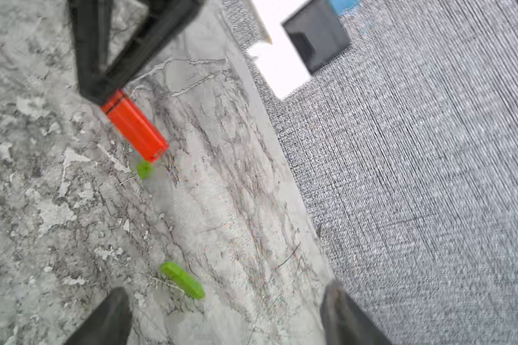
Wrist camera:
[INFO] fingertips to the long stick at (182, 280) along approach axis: 6.4 in
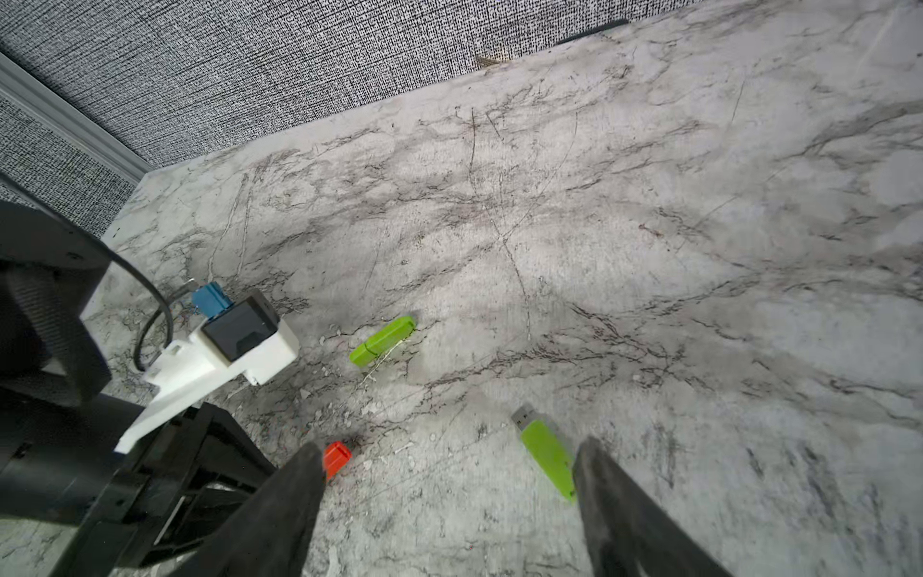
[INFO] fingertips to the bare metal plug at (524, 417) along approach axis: 4.1 in
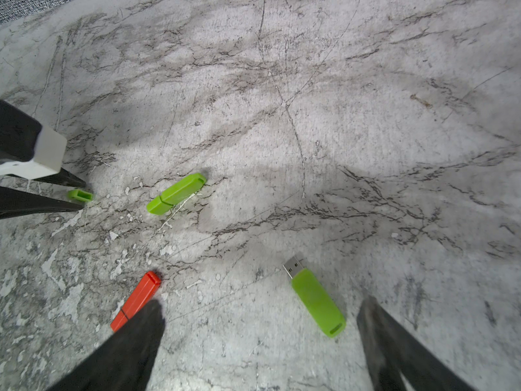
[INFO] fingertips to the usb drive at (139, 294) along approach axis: 3.1 in
